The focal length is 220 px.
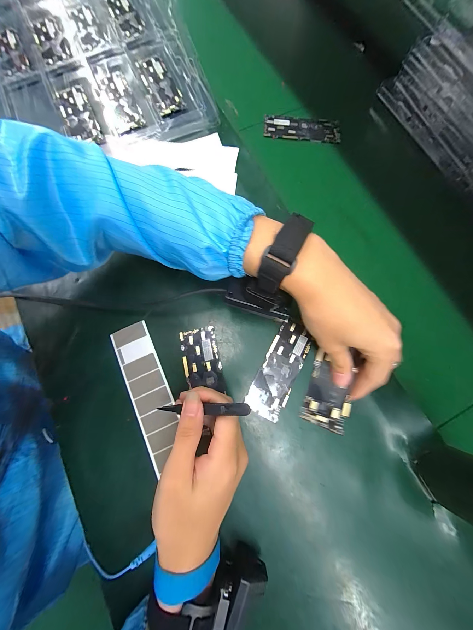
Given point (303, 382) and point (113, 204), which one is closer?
point (113, 204)

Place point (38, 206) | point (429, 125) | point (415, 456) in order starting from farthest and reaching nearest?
point (429, 125)
point (415, 456)
point (38, 206)

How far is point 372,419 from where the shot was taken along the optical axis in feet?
0.83

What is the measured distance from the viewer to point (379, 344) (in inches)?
7.47

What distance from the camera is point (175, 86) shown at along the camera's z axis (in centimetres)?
34.6

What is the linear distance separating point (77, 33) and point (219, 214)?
1.651 ft

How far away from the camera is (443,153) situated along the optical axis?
33.8 cm

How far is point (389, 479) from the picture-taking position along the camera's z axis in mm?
244

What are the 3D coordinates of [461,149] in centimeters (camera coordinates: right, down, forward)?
(32.8, -24.2, 32.0)

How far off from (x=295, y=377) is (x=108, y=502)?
10.88 inches

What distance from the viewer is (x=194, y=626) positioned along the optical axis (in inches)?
6.35

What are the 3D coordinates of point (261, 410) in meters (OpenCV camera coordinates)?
(0.030, 0.112, 0.257)

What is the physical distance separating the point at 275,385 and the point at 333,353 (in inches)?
3.21

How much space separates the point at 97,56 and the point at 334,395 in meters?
0.63

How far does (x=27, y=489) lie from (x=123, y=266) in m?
0.26

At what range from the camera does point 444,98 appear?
1.050 feet

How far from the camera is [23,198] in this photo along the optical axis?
0.17m

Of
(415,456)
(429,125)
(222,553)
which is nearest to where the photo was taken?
(222,553)

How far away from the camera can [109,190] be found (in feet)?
0.58

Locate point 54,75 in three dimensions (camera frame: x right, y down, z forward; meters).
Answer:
(-0.297, -0.391, 0.359)

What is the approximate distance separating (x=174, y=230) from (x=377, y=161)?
0.48m

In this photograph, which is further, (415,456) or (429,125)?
(429,125)

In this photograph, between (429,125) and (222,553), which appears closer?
(222,553)
